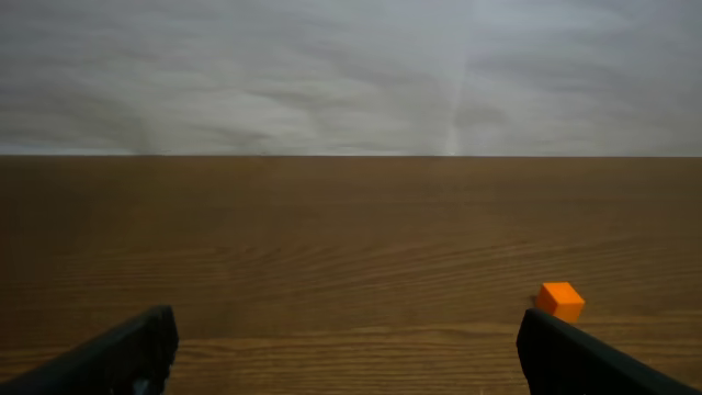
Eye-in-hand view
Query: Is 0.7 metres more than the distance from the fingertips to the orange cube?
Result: yep
